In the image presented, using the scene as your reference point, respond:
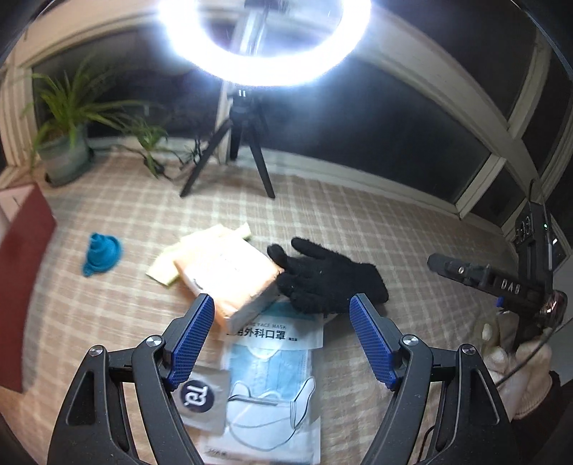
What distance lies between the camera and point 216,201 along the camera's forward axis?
0.373m

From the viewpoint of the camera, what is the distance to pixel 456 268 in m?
0.155

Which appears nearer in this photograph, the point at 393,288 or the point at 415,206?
the point at 393,288

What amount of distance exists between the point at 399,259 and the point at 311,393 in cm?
32.4

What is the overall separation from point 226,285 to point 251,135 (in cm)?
23.8

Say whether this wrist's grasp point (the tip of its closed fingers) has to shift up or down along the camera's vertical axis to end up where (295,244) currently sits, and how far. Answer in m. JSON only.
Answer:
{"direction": "up", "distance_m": 0.025}

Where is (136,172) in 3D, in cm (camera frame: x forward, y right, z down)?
(37.1, -30.5, -13.6)

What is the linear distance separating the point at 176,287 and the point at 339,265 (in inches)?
8.84

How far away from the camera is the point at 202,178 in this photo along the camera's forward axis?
40.5 centimetres

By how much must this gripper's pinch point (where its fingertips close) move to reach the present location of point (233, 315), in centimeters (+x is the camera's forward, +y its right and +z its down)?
(6.5, -4.6, 3.9)

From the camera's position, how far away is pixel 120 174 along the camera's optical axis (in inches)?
13.96

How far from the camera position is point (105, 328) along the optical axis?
7.30 inches

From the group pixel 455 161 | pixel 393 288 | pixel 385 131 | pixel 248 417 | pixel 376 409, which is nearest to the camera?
pixel 248 417

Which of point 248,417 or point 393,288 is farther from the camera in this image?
point 393,288

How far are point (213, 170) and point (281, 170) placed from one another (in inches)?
6.06

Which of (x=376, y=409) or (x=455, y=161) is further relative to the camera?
(x=455, y=161)

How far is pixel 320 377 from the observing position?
8.87 inches

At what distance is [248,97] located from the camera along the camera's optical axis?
0.894 feet

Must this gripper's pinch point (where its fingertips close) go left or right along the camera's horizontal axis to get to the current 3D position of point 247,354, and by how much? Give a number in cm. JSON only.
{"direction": "left", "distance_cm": 3.6}

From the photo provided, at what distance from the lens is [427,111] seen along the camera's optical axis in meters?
0.409

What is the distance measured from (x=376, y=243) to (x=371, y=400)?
0.966 feet

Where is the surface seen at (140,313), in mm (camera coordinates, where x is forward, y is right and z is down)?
(216, -174, 94)

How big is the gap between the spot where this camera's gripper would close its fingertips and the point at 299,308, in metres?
0.092

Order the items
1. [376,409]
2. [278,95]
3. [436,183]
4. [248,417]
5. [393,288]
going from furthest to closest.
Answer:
1. [436,183]
2. [278,95]
3. [393,288]
4. [376,409]
5. [248,417]

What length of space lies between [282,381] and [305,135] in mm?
483

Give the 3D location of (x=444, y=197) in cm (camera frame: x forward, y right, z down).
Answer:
(65.4, 60.9, -14.9)

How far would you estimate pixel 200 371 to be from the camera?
0.610ft
